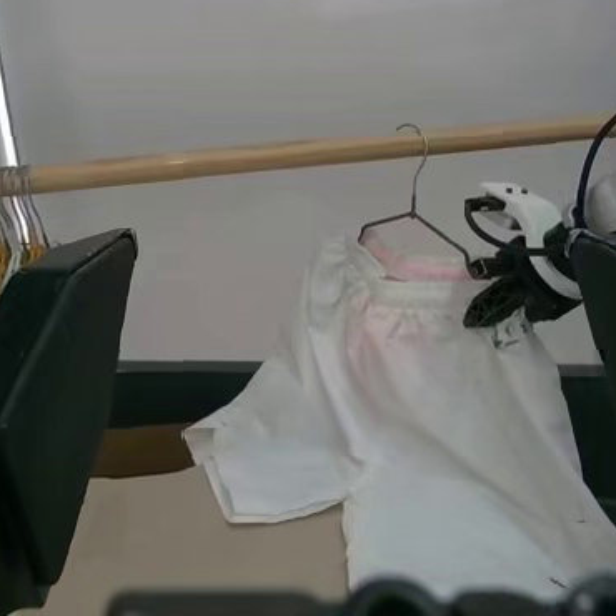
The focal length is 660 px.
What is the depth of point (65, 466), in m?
0.074
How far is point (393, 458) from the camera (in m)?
0.623
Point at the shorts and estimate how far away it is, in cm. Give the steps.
Position in the image: (423, 400)
Endpoints: (282, 346), (587, 573)
Span in pixels = √((587 − 282)² + (573 − 346)²) = 380 px
Real span ≈ 37.7 cm
Distance = focal length × real span / span in pixels = 660 × 37.7 / 380 = 65.5 cm
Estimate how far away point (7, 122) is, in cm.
115.7
